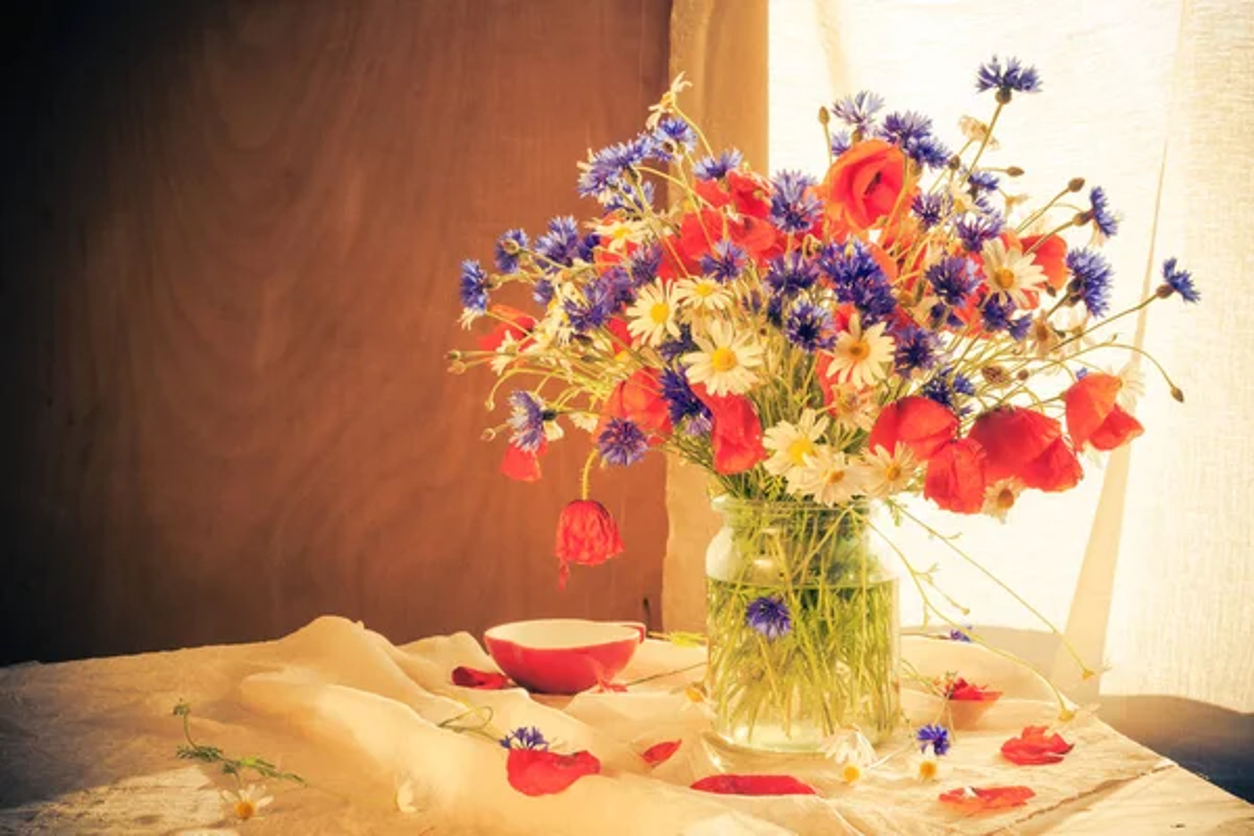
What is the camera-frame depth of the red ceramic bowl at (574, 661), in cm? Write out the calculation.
Edges: (483, 640), (644, 640)
True size across the view: about 15.1 cm
Size in pixels = 644 - 483 = 161 px
Focal length: about 1210 px
Distance from the camera = focal length * true size / size in pixels = 1210 * 15.1 / 161 = 113.5 cm
